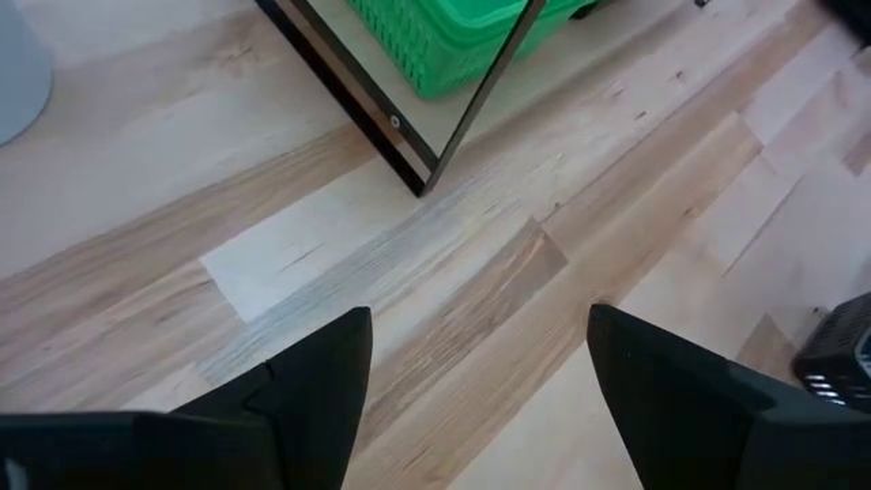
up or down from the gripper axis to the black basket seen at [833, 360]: down
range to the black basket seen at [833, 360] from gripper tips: 33.0 centimetres
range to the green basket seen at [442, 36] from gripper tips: 14.4 centimetres
